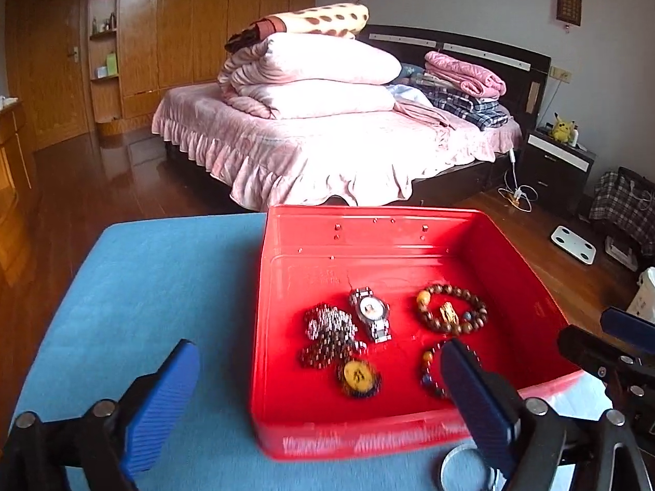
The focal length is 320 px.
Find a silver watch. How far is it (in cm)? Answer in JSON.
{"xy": [372, 311], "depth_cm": 27.8}
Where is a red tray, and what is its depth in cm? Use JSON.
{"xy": [317, 253], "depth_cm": 36.0}
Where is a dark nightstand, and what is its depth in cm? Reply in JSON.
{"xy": [554, 168], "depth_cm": 159.0}
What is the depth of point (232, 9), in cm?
254.7
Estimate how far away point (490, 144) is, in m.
1.586
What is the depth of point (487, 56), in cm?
189.3
